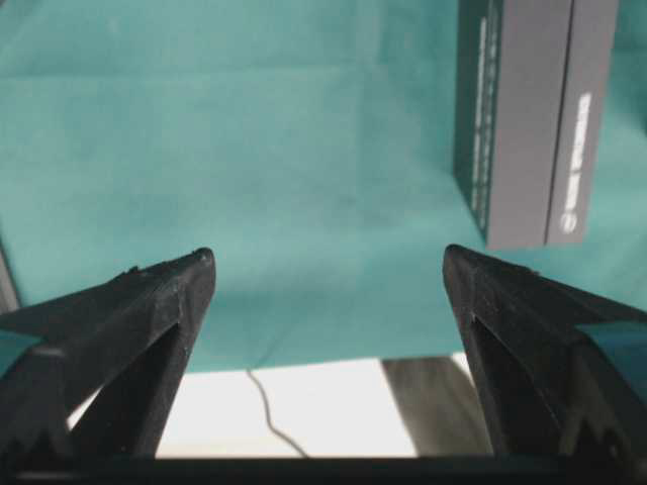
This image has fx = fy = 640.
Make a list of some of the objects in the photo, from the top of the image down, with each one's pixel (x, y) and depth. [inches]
- dark gray box: [527, 69], 11.7 in
- green cloth: [305, 143], 15.9 in

